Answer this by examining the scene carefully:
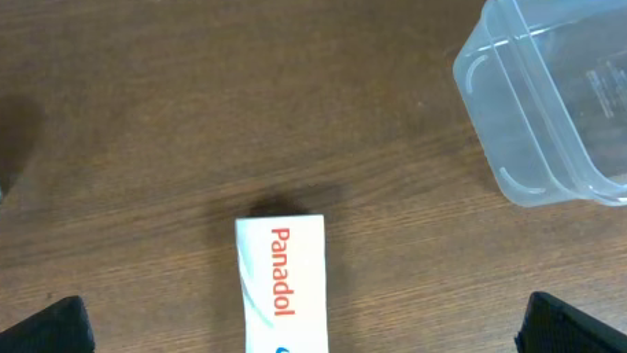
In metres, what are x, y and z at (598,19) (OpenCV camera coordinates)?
(0.205, -0.112, 0.315)

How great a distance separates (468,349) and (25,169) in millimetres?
299

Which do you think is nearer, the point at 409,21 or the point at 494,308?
the point at 494,308

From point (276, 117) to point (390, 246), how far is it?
0.111m

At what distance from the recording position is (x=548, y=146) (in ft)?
0.661

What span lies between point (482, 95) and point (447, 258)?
103mm

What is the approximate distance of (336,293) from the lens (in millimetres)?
273

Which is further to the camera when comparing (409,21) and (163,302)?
(409,21)

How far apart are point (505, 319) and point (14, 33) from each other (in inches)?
14.84

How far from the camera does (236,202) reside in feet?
0.930

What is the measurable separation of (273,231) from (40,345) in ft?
0.567

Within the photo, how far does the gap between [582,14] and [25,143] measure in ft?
1.278

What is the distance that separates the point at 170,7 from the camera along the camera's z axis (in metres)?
0.312

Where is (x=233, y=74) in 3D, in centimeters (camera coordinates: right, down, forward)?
(-5.5, -6.9, 30.2)

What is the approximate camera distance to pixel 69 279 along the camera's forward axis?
0.271 meters

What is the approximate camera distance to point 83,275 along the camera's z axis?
27.2 cm

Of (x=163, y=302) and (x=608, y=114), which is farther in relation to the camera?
(x=608, y=114)

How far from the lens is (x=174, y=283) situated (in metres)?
0.272

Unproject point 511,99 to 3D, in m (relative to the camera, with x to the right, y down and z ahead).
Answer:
(0.100, -0.039, 0.226)

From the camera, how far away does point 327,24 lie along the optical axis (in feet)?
1.023

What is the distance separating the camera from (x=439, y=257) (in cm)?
27.9
